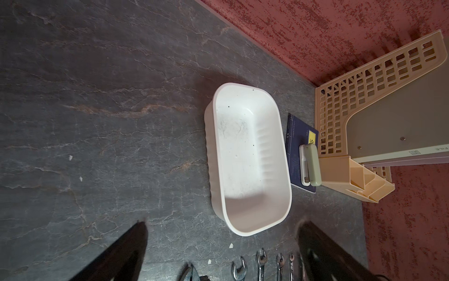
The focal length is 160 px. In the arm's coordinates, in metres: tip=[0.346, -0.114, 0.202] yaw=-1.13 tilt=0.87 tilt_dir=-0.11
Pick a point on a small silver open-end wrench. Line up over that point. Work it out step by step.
Small silver open-end wrench: pixel (261, 256)
Going straight down, the gripper lands at: (159, 199)
Error right in the picture ≈ 0.214 m
Error up in the picture ≈ -0.119 m
Picture right, in the arm's axes = (cos(yaw), sin(yaw)) = (cos(-1.13), sin(-1.13)) = (0.427, -0.904)
Picture up, in the arm's axes = (-sin(yaw), cos(yaw)) = (0.904, 0.427)
Move = error right * picture right + error up * picture up = 0.214 * (0.427, -0.904) + (-0.119) * (0.904, 0.427) = (-0.016, -0.244) m
New position = tip + move = (0.346, -0.114) + (-0.016, -0.244) = (0.330, -0.358) m
Length of the move = sqrt((-0.016)^2 + (-0.244)^2) = 0.245 m
Already lined up (within 0.02 m)? 0.245 >= 0.02, so no
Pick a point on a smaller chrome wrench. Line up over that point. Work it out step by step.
Smaller chrome wrench: pixel (279, 259)
Going straight down, the gripper lands at: (159, 199)
Error right in the picture ≈ 0.269 m
Error up in the picture ≈ -0.135 m
Picture right, in the arm's axes = (cos(yaw), sin(yaw)) = (cos(-1.13), sin(-1.13)) = (0.427, -0.904)
Picture up, in the arm's axes = (-sin(yaw), cos(yaw)) = (0.904, 0.427)
Move = error right * picture right + error up * picture up = 0.269 * (0.427, -0.904) + (-0.135) * (0.904, 0.427) = (-0.007, -0.301) m
New position = tip + move = (0.346, -0.114) + (-0.007, -0.301) = (0.339, -0.415) m
Length of the move = sqrt((-0.007)^2 + (-0.301)^2) = 0.301 m
Already lined up (within 0.02 m)? 0.301 >= 0.02, so no
